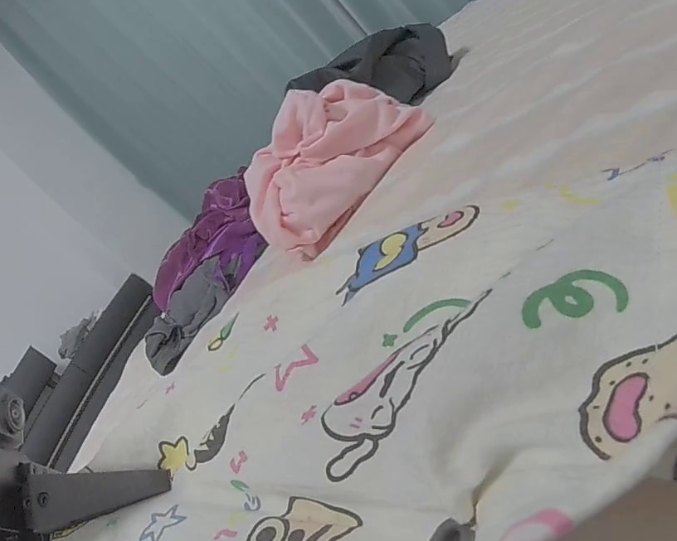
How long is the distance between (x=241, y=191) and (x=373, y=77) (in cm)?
24.3

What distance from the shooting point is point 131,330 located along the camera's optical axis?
7.639ft

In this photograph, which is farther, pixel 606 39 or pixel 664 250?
pixel 606 39

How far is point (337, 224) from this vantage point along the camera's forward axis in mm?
385

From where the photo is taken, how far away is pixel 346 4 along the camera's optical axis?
56.81 inches

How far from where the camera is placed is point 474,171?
0.833 ft

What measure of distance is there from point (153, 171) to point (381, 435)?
2.664 m

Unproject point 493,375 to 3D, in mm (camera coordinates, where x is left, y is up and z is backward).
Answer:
(-29, -21, -78)

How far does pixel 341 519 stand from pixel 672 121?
0.647 ft

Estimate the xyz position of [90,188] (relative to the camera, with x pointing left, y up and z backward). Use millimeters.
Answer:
(1415, 456, -2390)

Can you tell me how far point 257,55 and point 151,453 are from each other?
1.805 m

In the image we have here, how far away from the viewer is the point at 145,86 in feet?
6.695

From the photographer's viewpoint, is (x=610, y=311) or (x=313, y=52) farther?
(x=313, y=52)

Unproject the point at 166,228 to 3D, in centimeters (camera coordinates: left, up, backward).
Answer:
(102.6, 24.9, -259.7)

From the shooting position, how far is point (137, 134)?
2.296 meters

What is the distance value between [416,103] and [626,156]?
39.9 centimetres

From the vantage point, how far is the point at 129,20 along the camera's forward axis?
70.93 inches

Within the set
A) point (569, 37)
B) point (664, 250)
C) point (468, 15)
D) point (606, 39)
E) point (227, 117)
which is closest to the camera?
point (664, 250)

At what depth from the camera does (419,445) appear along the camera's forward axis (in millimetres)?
85

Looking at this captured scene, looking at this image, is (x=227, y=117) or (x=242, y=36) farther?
(x=227, y=117)

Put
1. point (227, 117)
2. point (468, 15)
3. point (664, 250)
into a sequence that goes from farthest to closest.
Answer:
point (227, 117)
point (468, 15)
point (664, 250)

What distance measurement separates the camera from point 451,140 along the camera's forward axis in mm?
324

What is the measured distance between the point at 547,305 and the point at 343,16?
5.492 feet
